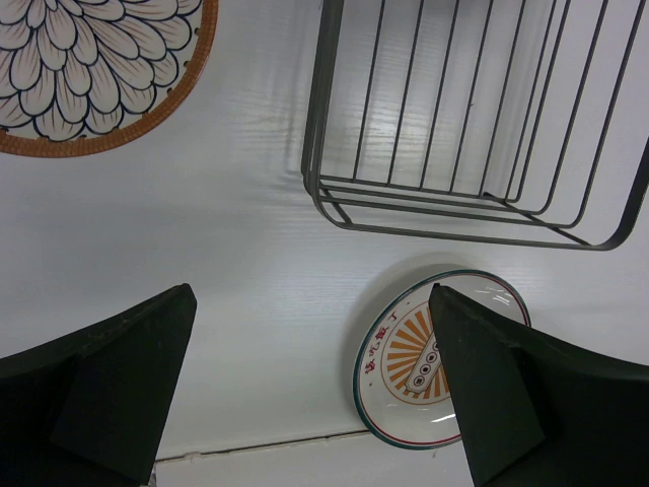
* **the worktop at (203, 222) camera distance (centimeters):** 31
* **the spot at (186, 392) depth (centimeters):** 34
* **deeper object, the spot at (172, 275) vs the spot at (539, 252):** spot at (539, 252)
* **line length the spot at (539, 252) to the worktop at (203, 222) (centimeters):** 34
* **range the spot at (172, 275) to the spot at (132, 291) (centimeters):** 3
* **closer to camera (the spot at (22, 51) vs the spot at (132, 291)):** spot at (22, 51)
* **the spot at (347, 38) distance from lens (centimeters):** 30
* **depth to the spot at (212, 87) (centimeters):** 29
